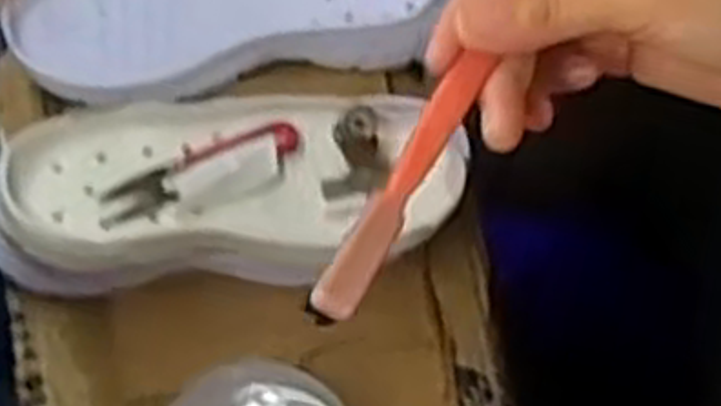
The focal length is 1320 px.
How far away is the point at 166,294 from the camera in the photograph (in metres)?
0.706

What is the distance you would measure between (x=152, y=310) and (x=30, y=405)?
0.079 m

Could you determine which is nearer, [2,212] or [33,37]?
[2,212]

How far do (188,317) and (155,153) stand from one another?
8.9 centimetres

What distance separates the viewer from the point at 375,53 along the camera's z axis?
0.730 metres

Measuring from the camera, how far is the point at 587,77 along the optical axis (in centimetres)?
44.4

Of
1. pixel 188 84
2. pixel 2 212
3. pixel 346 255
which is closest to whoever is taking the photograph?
pixel 346 255

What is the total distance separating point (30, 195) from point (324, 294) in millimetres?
328

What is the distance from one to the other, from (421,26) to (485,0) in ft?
1.031

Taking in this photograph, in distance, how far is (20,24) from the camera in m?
0.744

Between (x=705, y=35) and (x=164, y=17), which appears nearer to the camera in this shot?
(x=705, y=35)

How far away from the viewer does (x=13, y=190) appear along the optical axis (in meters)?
0.660

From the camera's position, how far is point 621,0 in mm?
395

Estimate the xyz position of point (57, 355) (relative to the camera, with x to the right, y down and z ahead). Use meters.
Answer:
(-0.159, 0.080, 0.709)

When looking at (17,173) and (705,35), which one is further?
(17,173)

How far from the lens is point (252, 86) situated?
73.7 centimetres

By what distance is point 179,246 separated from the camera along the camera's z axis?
0.651 m

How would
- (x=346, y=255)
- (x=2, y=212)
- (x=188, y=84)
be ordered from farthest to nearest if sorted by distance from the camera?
(x=188, y=84)
(x=2, y=212)
(x=346, y=255)

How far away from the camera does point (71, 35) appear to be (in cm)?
74.0

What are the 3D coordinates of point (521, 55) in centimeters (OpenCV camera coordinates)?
(5.0, -4.6, 40.9)

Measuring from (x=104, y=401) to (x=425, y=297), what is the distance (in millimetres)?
174

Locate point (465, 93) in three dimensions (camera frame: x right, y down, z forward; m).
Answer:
(0.032, -0.034, 0.405)

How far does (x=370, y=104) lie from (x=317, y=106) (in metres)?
0.028
